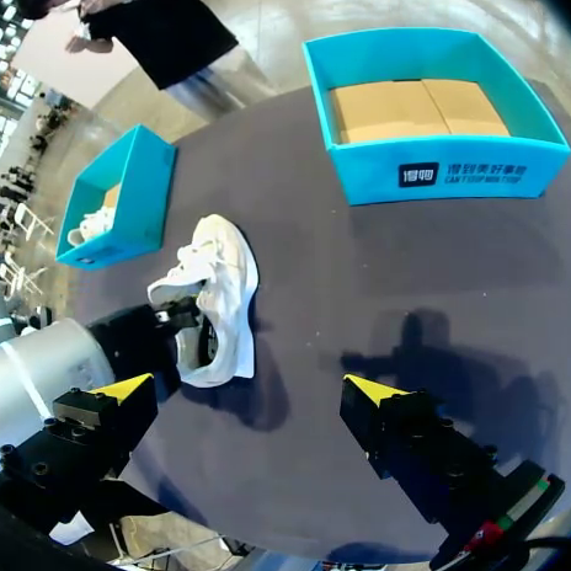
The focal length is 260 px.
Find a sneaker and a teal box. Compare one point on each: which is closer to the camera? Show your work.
Sneaker: pixel (214, 271), depth ≈ 37.0 cm
Teal box: pixel (444, 166), depth ≈ 22.8 cm
Comparison: 22.8 < 37.0
Closer: teal box
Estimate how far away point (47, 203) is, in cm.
388.4
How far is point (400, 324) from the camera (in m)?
0.31
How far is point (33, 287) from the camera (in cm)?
350.0
